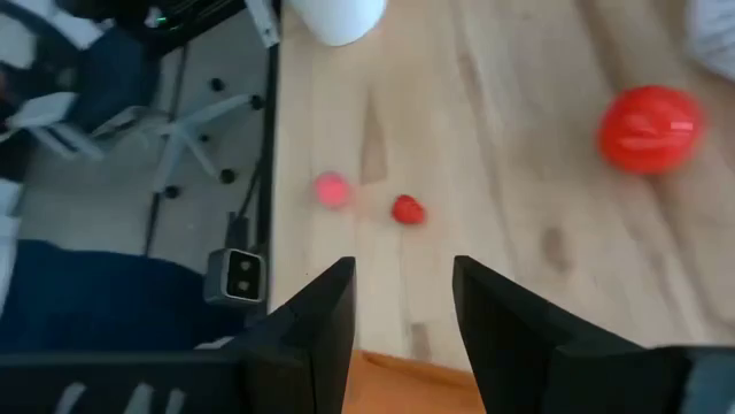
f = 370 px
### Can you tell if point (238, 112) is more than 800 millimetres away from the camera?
yes

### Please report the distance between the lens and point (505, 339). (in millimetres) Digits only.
73

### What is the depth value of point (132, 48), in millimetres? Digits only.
1436

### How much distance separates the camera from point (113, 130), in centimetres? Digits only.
151.9

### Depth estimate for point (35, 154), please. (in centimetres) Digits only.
286.0

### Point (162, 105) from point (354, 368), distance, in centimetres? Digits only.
253.2

